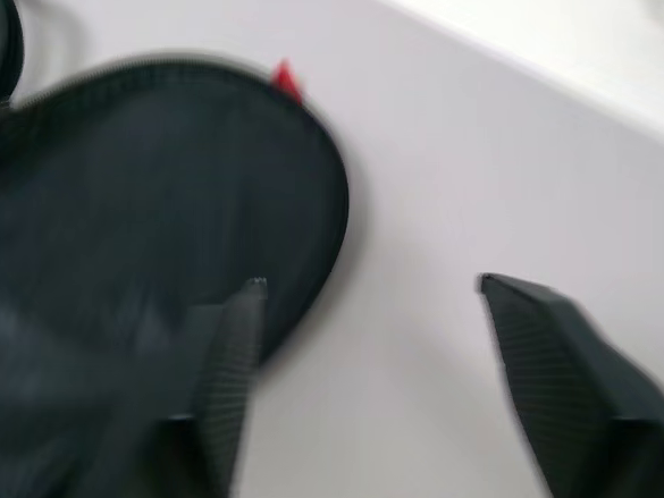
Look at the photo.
Could you estimate how far point (199, 323) is from the camera in inches? -> 2.9 inches.
Determine whether point (55, 334) or point (260, 107) is closer to the camera. -> Point (55, 334).
Can you tell if point (174, 477) is more than 1 inch away from the camera? Return a boolean. -> True
Would you say point (176, 252) sits under 4 inches away from the camera? Return a boolean. -> False
Camera-to-point (171, 494) range in inches? -> 2.4 inches.
What depth would a depth sensor at the camera report for point (291, 255) in inches? -> 8.5 inches.
Give an estimate of the distance between point (176, 252) and point (171, 494). (in inches) -> 6.7 inches.
What's the 3D distance point (291, 255) to point (199, 323) in inches? -> 5.6 inches.
